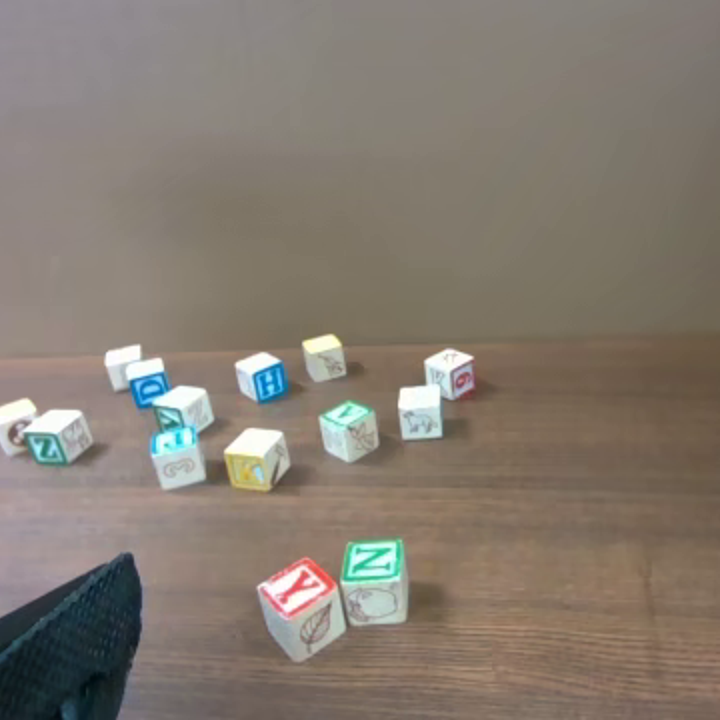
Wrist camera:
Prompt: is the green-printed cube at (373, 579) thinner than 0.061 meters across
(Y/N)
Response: Y

